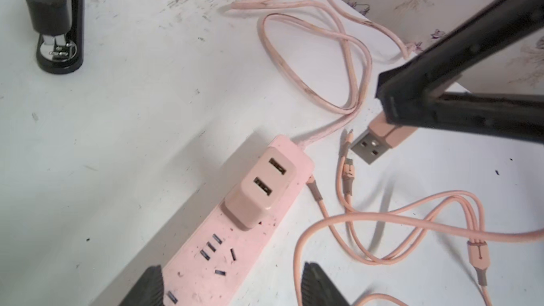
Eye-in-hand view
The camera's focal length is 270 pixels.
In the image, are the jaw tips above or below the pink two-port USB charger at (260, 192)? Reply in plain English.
In the image, the jaw tips are below the pink two-port USB charger at (260, 192).

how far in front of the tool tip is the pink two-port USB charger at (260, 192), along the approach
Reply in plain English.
The gripper's remaining advance to be level with the pink two-port USB charger at (260, 192) is 0.065 meters.

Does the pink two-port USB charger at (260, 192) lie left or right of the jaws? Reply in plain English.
Relative to the gripper, the pink two-port USB charger at (260, 192) is on the right.

